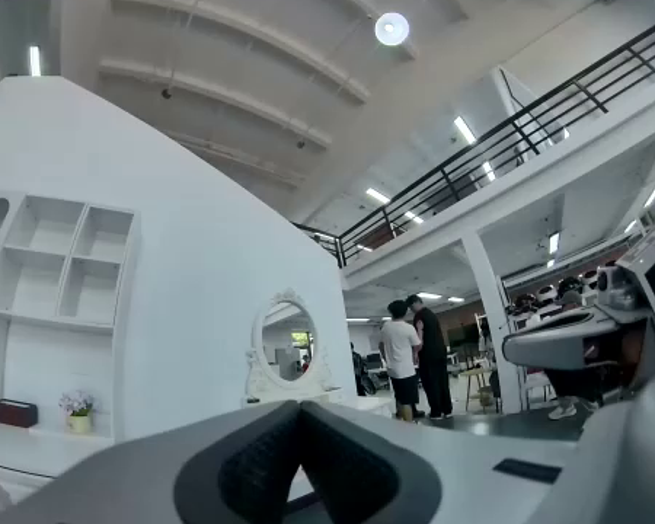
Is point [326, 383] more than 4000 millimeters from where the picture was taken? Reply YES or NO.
NO

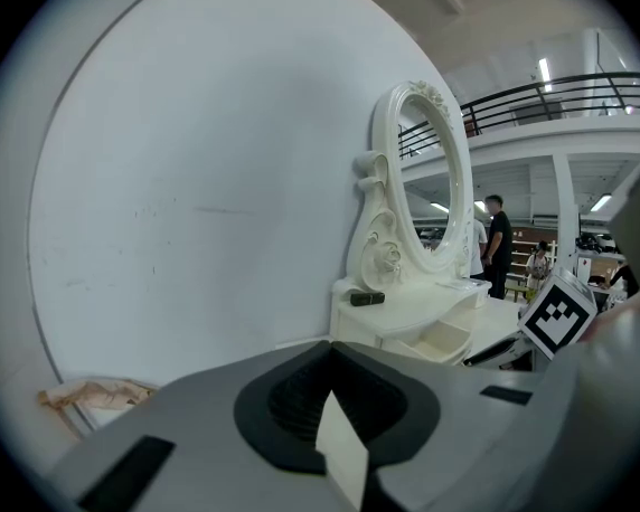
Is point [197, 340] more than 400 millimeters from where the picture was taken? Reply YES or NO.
NO

